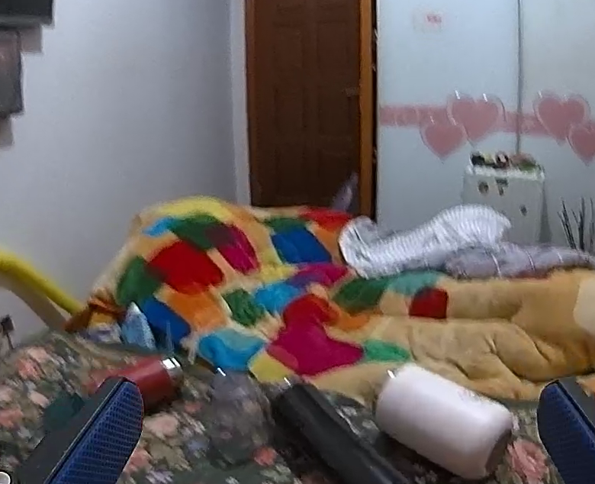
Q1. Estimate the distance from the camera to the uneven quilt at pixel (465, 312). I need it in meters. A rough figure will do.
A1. 0.9 metres

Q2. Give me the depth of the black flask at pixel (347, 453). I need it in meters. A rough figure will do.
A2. 0.4 metres

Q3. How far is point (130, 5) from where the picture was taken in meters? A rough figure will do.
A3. 1.9 metres

